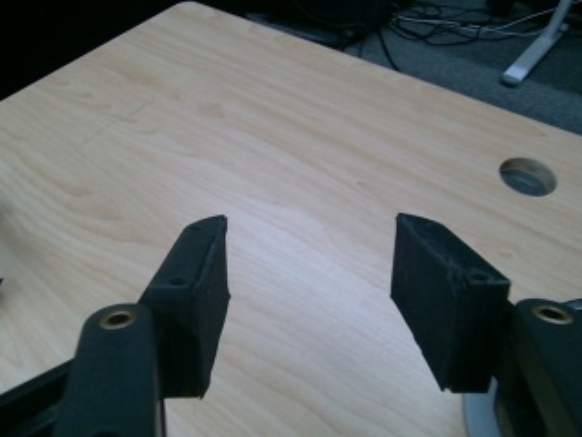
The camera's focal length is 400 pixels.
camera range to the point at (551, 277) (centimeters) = 31.0
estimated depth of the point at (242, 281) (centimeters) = 31.5
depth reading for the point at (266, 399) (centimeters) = 26.1
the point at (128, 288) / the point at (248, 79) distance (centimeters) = 29.2
